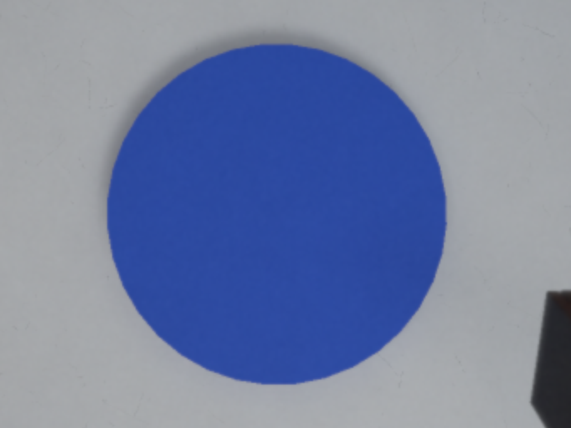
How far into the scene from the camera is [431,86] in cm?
20.7

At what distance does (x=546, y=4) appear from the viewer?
211mm

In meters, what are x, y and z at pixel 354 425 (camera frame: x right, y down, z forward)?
(0.018, 0.055, 0.205)

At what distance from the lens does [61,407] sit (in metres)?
0.198

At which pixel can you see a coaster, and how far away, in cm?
(277, 214), 19.9 cm

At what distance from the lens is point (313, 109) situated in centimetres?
20.0

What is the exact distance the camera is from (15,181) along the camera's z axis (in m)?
0.197

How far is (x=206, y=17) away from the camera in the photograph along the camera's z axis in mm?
202

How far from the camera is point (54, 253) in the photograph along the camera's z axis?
198 millimetres

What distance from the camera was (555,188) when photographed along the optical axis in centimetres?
21.1
